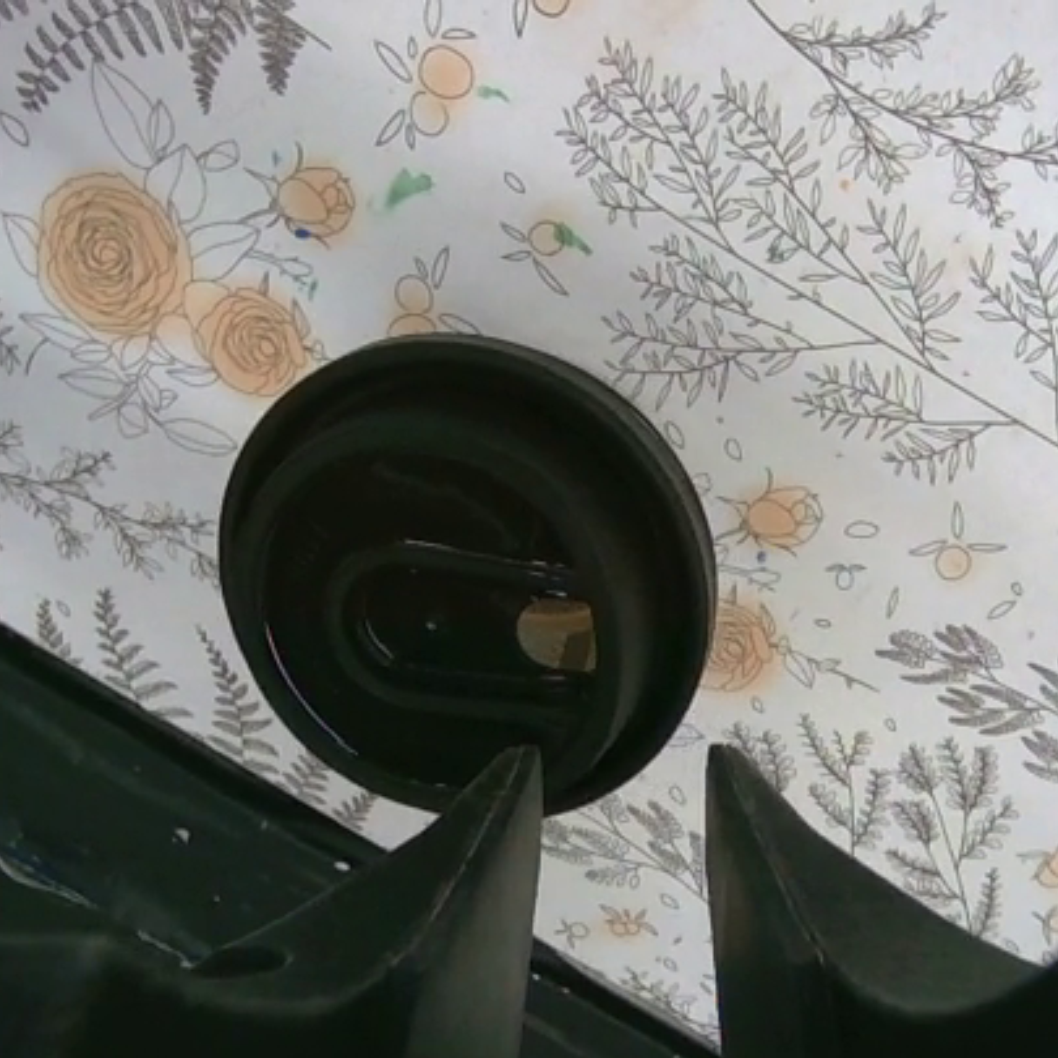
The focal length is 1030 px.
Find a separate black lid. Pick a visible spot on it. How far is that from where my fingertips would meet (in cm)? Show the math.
Where the fingertips would meet: pixel (621, 770), depth: about 14.9 cm
Separate black lid: pixel (468, 573), depth: about 16.4 cm
Ahead = object depth - fingertip depth = 16.4 - 14.9 = 1.5 cm
Right of the fingertips: about -2.4 cm
Down from the fingertips: about -3.0 cm
Straight-line distance = sqrt(ahead^2 + right^2 + down^2) = sqrt(1.5^2 + (-2.4)^2 + (-3.0)^2) = 4.1 cm
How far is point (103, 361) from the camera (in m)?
0.27
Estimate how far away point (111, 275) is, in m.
0.26
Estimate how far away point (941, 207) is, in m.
0.24
